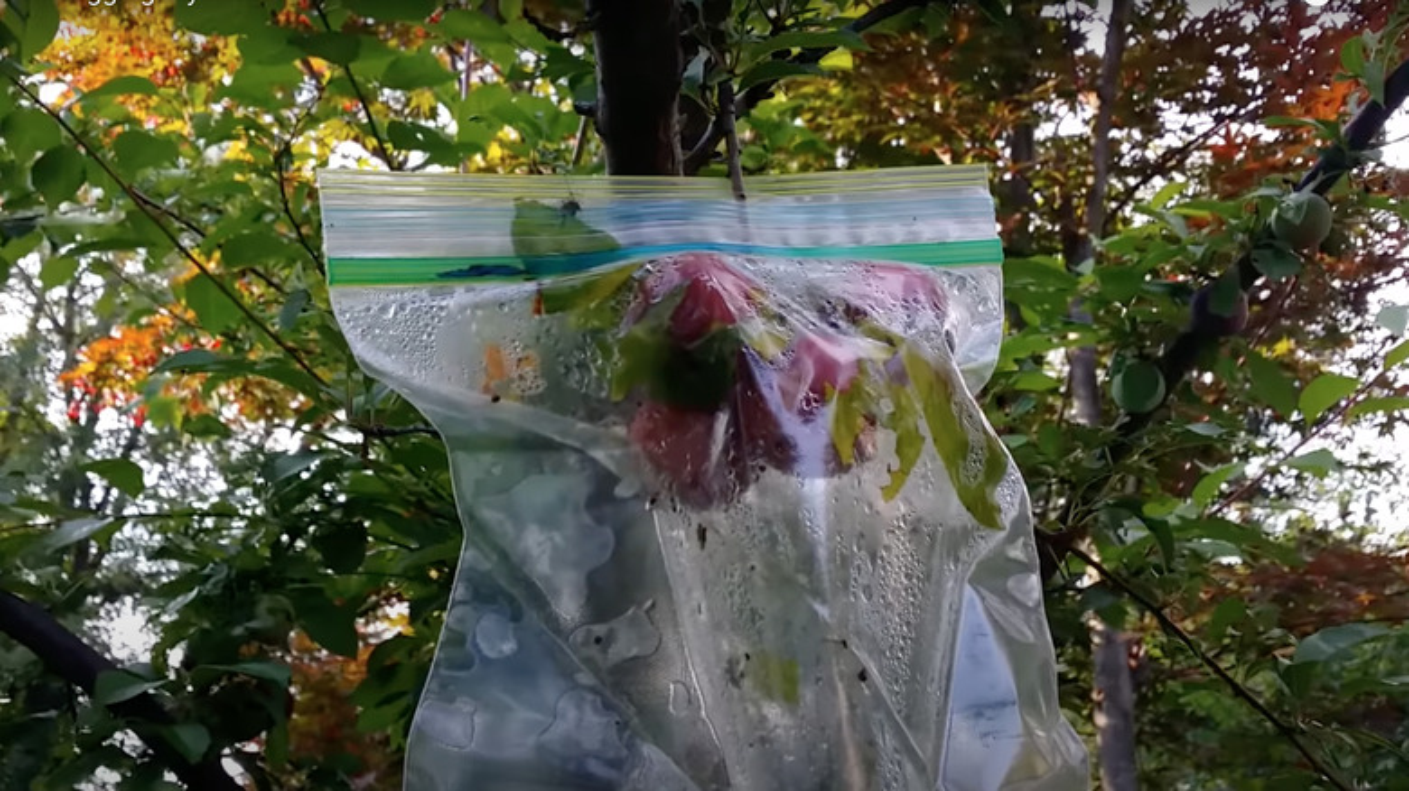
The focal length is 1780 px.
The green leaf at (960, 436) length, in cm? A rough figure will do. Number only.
6
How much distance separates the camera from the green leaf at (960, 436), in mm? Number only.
549
